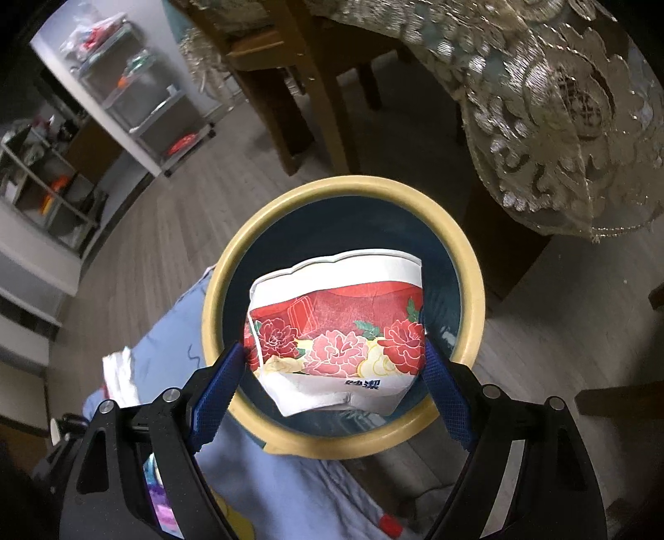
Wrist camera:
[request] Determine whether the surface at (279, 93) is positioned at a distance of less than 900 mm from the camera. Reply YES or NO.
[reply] YES.
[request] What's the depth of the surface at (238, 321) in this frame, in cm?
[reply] That's 26.7 cm.
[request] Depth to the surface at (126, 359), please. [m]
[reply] Its depth is about 0.294 m.
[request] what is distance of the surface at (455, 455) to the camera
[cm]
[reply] Somewhere near 30.8 cm.
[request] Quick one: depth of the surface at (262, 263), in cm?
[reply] That's 29.1 cm.
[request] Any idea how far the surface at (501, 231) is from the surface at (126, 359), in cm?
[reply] Around 53.0 cm.
